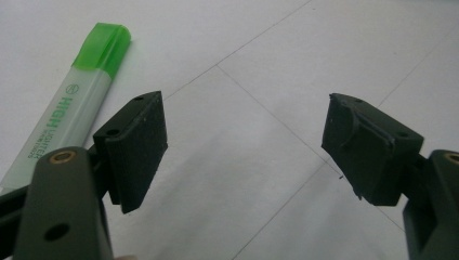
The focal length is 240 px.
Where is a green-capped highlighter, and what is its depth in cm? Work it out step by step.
Location: (81, 102)
Endpoints: (50, 103), (91, 127)
Apparent size = √((91 − 50)² + (127 − 103)²) = 48 px
Physical size ≈ 2.5 cm
Distance = focal length × physical size ÷ apparent size = 240 × 2.5 ÷ 48 = 12.5 cm
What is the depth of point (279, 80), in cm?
15.4
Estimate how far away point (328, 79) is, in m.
0.154
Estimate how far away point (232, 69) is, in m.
0.158
